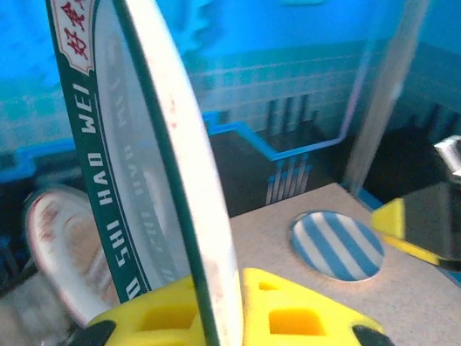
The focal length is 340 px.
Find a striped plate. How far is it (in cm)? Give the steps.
Position in the image: (331, 241)
Endpoints: (291, 225), (381, 265)
Size in the image = sqrt((381 - 291)^2 + (265 - 225)^2) = 98 px
Actual size: about 20.9 cm
Distance from the camera = focal length * actual size / size in the image = 340 * 20.9 / 98 = 72.5 cm
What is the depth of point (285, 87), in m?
0.685
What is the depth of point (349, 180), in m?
0.964
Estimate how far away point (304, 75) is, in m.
0.692
